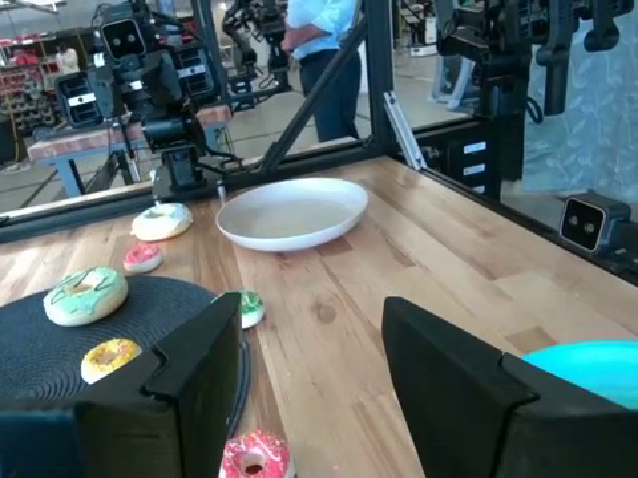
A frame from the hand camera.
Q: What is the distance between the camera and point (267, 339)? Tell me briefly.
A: 14.5 inches from the camera.
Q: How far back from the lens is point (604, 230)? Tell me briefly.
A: Somewhere near 16.7 inches.
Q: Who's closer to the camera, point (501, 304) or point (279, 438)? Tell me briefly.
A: Point (279, 438), it seems.
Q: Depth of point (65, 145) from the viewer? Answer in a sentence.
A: Point (65, 145) sits about 66.0 inches away.
